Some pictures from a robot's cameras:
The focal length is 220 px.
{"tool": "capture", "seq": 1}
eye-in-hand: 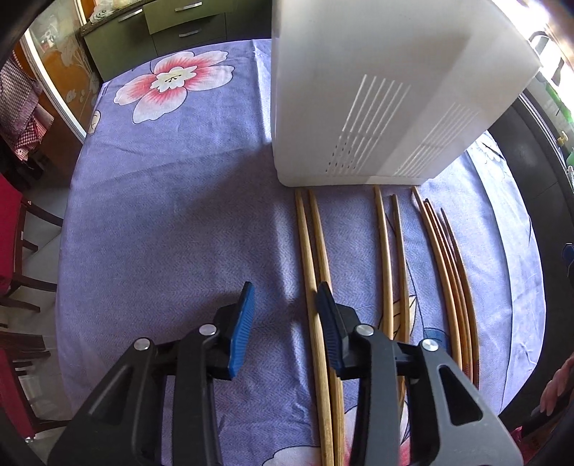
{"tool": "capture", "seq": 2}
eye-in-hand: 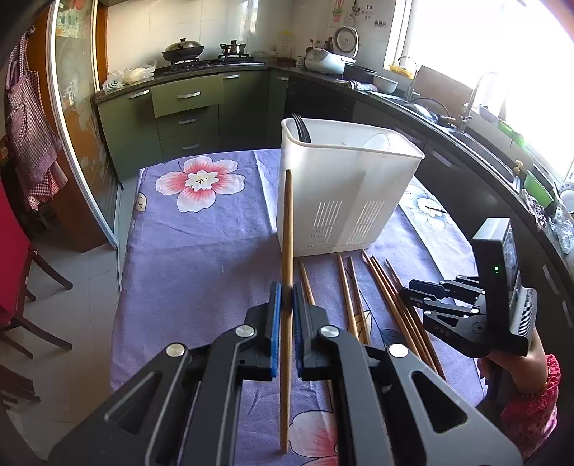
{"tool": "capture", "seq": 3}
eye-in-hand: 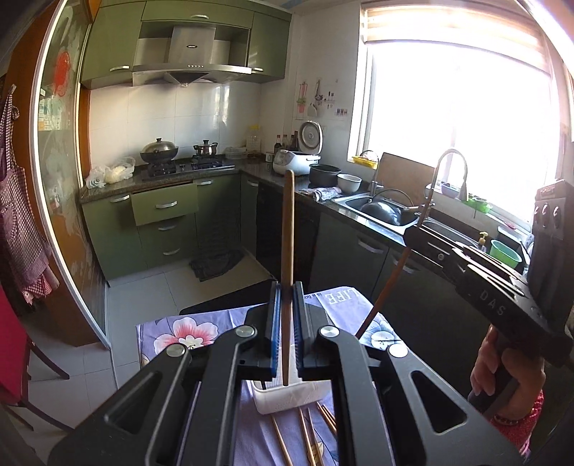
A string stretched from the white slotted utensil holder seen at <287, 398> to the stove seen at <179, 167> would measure 69 in.
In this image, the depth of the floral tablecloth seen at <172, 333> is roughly 17 in.
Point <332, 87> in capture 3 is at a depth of 55 in.
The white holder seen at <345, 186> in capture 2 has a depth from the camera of 8 in.
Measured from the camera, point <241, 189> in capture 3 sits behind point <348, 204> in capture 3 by 23 in.
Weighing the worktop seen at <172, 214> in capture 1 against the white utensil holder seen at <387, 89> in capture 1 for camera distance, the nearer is the white utensil holder.
